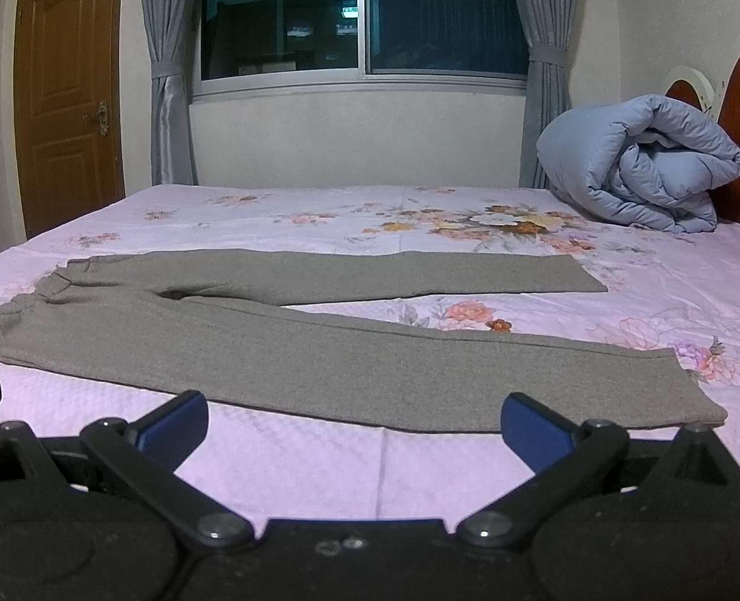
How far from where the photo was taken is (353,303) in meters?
0.548

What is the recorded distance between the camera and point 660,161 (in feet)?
3.056

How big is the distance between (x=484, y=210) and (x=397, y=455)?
91.3 cm

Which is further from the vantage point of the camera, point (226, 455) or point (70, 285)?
point (70, 285)

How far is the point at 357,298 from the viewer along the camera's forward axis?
0.560 metres

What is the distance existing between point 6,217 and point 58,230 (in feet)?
5.780

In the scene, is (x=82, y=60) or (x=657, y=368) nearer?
(x=657, y=368)

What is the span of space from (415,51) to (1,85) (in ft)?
7.857

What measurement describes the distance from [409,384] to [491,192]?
118.8 cm

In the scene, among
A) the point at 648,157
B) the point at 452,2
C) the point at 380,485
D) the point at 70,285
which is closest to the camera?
the point at 380,485

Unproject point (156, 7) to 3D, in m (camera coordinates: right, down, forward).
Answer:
(-0.965, -1.332, 1.567)

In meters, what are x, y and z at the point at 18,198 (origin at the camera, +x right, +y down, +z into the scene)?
(-2.092, -0.600, 2.042)

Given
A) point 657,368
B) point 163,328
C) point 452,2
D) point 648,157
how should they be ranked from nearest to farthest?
point 657,368 < point 163,328 < point 648,157 < point 452,2

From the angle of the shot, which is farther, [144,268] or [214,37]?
[214,37]

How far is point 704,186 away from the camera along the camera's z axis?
89.7 centimetres

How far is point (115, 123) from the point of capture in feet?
6.203

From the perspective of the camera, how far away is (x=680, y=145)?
2.943 feet

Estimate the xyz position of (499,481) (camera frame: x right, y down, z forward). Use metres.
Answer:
(0.086, 0.120, 0.273)

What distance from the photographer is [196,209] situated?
48.33 inches

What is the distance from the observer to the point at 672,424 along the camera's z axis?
305 mm

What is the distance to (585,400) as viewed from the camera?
0.346 m

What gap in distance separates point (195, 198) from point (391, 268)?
99.0 centimetres

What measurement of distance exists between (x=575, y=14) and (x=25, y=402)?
2324 mm
